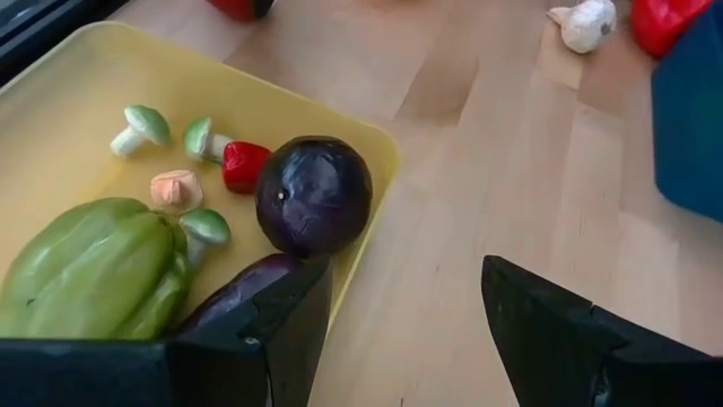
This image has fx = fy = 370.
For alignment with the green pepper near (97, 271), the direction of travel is left.
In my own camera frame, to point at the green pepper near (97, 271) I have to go down.
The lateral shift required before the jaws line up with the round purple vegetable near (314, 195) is 3 centimeters left.
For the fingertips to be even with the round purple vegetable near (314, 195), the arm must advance 7 centimeters.
